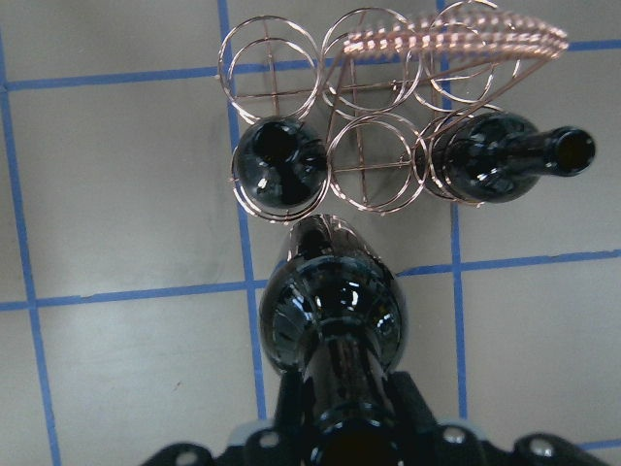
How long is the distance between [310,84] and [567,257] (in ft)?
1.160

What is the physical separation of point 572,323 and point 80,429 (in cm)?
58.9

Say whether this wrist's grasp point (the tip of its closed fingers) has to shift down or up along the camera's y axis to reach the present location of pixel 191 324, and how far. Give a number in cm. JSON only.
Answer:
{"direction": "down", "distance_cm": 4.8}

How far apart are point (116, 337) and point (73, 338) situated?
0.049 meters

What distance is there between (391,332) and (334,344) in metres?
0.045

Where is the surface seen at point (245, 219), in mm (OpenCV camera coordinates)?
(-78, -11, 499)

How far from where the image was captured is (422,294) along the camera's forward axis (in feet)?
1.694

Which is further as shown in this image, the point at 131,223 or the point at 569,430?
the point at 569,430

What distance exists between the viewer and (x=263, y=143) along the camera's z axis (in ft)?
1.023

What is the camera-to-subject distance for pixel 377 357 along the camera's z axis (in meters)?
0.158

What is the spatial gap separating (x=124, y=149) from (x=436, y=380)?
0.440 m

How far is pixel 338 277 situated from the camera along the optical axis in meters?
0.192

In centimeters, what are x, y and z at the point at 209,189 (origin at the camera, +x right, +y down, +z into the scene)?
(-11.8, -4.4, 49.4)

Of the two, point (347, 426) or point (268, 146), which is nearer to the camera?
point (347, 426)

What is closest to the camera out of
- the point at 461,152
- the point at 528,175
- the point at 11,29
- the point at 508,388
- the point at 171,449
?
the point at 171,449

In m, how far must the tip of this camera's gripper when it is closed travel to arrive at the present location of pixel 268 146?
0.196

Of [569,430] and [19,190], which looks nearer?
[19,190]

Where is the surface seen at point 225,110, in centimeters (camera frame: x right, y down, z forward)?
(-9.8, -13.0, 48.6)

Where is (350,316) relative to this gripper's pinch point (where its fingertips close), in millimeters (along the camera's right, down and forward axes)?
(3, -26, 18)

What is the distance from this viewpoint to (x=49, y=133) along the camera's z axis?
0.482 metres

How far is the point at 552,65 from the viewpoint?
1.623ft

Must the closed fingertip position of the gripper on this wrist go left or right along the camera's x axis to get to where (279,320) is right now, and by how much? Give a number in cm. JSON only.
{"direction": "left", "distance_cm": 2.7}

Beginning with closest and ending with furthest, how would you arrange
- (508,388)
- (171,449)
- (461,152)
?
(171,449), (461,152), (508,388)

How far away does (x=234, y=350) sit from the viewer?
51.5cm

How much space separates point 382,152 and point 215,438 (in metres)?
0.382

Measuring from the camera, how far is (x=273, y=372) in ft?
1.703

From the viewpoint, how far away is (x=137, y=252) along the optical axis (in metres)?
0.499
